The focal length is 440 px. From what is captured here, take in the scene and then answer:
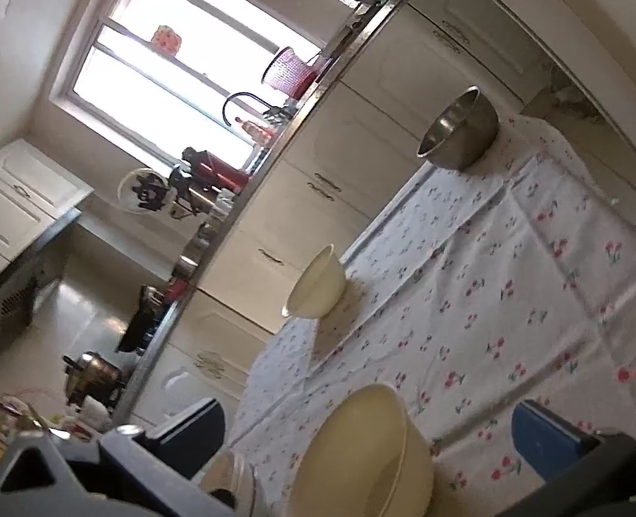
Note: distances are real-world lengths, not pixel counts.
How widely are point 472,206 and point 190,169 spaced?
195.5 centimetres

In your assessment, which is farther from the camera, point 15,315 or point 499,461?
point 15,315

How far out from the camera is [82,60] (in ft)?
7.027

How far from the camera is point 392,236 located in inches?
19.83

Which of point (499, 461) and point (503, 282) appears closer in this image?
point (499, 461)

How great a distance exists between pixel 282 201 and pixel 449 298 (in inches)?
59.37

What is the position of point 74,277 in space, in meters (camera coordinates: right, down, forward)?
(-1.369, 0.077, 2.239)

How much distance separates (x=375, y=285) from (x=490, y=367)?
0.774 ft

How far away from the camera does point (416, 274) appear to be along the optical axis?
14.87 inches

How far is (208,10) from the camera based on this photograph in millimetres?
1983

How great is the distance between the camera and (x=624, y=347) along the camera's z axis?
0.152 metres

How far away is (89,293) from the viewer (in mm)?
2243

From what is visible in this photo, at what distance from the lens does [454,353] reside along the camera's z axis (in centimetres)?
26.3

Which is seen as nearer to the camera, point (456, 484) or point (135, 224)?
point (456, 484)

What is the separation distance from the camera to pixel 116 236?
2276 millimetres

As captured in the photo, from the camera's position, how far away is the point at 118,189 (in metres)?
2.271

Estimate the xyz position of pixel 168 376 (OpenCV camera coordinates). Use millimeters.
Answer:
(-580, 436, 1604)

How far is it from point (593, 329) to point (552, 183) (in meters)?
0.133

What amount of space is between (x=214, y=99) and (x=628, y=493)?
242.5 cm

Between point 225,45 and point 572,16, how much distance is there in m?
2.109

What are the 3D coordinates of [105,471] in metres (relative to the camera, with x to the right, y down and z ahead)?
(-0.044, 0.041, 0.075)

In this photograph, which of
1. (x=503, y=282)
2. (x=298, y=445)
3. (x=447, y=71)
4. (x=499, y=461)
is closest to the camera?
(x=499, y=461)

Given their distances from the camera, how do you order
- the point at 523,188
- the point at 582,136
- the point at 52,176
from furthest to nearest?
the point at 52,176 → the point at 582,136 → the point at 523,188
